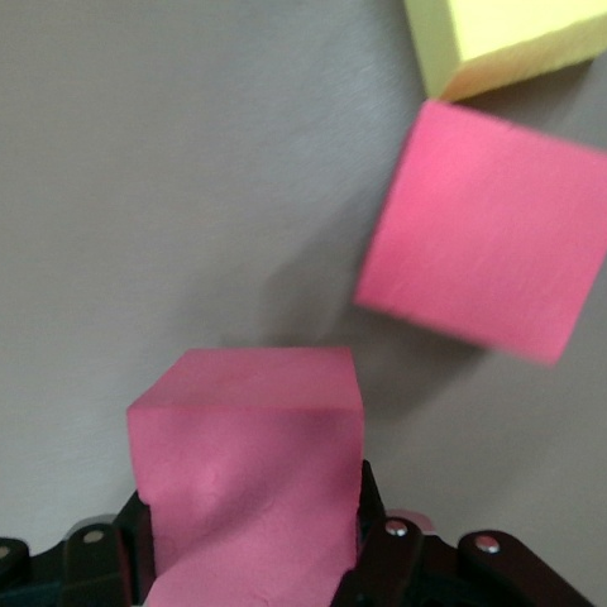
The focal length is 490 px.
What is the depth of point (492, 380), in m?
0.205
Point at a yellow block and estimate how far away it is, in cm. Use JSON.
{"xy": [476, 44], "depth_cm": 13.1}
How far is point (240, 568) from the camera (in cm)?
12.6
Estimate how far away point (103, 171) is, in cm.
20.9
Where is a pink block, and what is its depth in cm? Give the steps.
Location: (245, 436)
Edges: (135, 477), (359, 477)
Apparent size = 359 - 135 = 224 px
True size ≈ 5.6 cm
Distance from the camera = focal length · true size / apparent size = 490 · 5.6 / 224 = 12.2 cm
